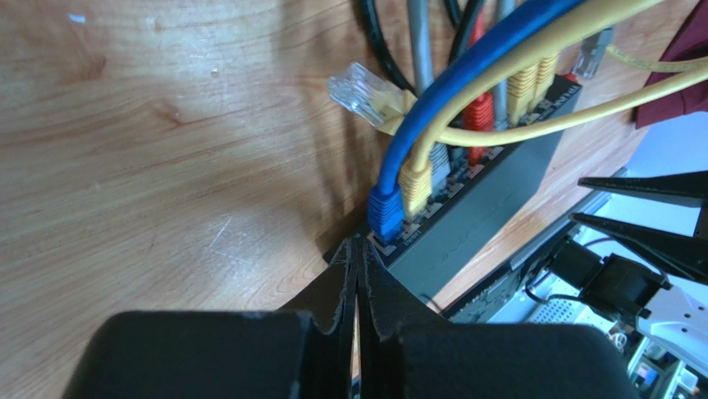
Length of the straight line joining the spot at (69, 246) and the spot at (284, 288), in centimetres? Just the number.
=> 8.9
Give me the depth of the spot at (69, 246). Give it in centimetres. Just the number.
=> 9.4
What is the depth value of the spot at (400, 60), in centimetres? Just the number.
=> 13.7
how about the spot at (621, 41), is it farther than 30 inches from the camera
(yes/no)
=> no
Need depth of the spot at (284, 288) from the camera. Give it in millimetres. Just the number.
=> 167
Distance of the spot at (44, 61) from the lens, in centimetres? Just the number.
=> 7.2
